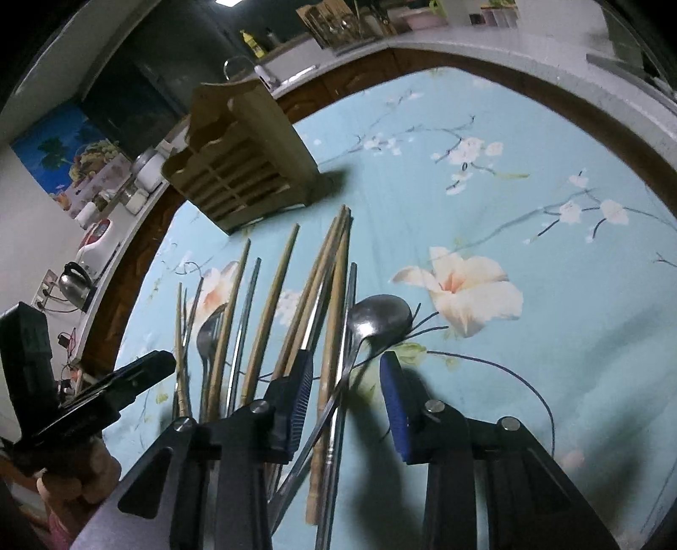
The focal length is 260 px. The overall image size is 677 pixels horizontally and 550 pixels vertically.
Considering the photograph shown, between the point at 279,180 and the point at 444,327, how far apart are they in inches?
8.15

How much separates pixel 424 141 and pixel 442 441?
0.267 m

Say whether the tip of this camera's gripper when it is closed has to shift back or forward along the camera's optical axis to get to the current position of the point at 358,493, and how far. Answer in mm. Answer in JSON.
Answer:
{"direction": "back", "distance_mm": 26}

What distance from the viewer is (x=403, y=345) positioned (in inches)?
5.44

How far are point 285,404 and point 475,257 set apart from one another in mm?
130

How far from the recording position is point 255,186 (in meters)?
0.250

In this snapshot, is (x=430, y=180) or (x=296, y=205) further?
(x=296, y=205)

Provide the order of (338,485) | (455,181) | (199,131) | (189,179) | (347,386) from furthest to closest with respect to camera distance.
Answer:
(189,179) → (199,131) → (455,181) → (347,386) → (338,485)

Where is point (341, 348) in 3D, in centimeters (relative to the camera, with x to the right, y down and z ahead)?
(-0.2, 3.5, 15.4)

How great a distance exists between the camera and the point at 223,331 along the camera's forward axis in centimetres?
21.5

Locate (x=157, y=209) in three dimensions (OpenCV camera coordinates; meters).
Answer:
(-1.050, -0.456, 1.136)

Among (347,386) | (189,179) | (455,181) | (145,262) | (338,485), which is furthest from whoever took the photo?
(145,262)

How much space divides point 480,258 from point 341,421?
12.4 centimetres

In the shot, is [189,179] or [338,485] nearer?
[338,485]

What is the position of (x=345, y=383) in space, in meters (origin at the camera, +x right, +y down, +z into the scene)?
(0.001, 0.053, 0.141)

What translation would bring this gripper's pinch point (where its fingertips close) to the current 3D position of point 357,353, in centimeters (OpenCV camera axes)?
(0.6, 0.0, 1.9)

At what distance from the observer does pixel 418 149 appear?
22.9cm

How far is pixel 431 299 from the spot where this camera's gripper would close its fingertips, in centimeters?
6.0

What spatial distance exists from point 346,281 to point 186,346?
19.3cm

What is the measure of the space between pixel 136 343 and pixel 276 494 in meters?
0.367

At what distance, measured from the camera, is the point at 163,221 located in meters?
1.165

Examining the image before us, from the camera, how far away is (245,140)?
0.654ft

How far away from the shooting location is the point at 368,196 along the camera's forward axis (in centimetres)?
22.3

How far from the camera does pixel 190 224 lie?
0.467 m

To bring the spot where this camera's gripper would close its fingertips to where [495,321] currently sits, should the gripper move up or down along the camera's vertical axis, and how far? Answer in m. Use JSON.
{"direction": "up", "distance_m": 0.020}

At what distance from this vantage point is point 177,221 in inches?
22.18

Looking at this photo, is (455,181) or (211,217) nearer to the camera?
(455,181)
